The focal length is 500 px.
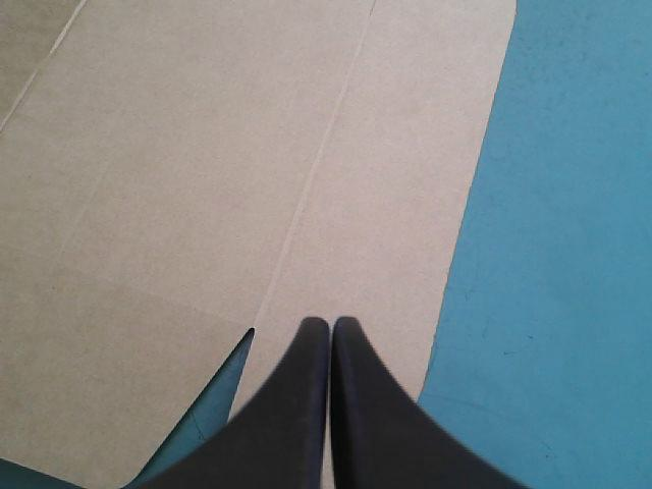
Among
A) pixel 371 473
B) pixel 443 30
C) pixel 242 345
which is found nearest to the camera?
pixel 371 473

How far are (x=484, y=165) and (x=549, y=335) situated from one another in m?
0.113

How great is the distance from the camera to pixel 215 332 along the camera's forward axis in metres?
0.282

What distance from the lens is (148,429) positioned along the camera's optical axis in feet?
0.868

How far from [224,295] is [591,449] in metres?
0.222

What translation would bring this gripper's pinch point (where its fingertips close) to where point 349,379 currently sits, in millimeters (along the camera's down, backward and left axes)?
(-4, 33, -3)

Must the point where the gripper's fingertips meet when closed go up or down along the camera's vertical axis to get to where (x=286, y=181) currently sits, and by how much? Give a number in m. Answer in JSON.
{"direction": "up", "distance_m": 0.056}

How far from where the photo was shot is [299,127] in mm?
327

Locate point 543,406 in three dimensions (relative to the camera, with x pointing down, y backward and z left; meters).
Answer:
(0.105, -0.287, -0.123)

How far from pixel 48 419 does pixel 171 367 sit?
0.065 meters

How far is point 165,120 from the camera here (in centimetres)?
32.0

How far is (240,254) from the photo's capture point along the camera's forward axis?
297 mm

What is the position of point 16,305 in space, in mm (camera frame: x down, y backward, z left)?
(46, -277, 168)

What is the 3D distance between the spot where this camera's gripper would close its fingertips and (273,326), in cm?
16.9

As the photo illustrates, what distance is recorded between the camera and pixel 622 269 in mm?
318

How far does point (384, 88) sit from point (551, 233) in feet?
0.474

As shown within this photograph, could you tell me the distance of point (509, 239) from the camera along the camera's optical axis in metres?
0.317

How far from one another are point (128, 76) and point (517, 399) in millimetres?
307

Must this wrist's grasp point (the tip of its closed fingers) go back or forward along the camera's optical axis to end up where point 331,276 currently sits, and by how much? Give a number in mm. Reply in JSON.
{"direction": "forward", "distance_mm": 176}

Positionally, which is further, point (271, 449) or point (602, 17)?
point (602, 17)

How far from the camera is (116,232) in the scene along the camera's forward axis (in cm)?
29.5

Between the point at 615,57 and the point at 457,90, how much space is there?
12.6 centimetres

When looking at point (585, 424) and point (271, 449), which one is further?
point (585, 424)

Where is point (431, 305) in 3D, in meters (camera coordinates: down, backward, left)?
(0.050, -0.299, -0.063)

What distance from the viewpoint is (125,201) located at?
0.301m

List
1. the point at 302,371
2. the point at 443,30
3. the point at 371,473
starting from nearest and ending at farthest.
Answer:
the point at 371,473, the point at 302,371, the point at 443,30
